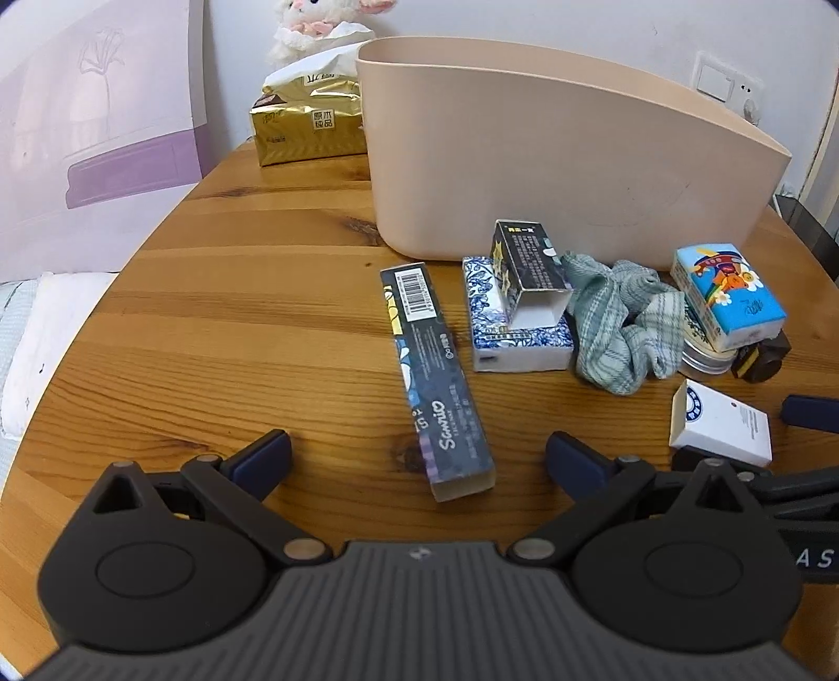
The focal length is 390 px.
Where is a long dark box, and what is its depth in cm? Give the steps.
Position in the image: (438, 382)
Endpoints: (404, 388), (463, 373)
Size in pixels = √((463 - 404)² + (388 - 373)²) = 61 px
Real size ≈ 2.4 cm
Distance from the camera = focal length × real size / size in pixels = 390 × 2.4 / 61 = 15.3 cm
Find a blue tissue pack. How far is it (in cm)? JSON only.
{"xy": [729, 293], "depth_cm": 16.0}
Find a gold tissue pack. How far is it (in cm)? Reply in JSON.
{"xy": [310, 125], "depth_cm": 32.0}
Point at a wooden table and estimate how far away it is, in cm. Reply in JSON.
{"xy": [236, 325], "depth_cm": 20.3}
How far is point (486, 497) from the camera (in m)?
0.14
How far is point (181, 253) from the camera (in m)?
0.25
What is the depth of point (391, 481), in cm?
14.9
